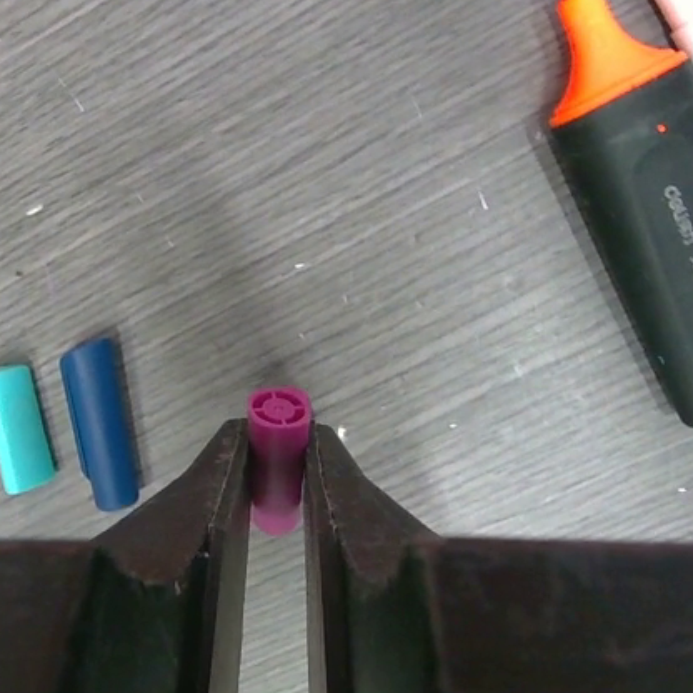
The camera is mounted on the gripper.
Q1. From the fingertips, how far forward (along the gripper axis) is the blue pen cap at 94,398? In millimetres, please. Number only.
A1. 8

Q2. What is the separation between the fingertips and the magenta cap at 279,412? In millimetres, please. Number only.
A2. 27

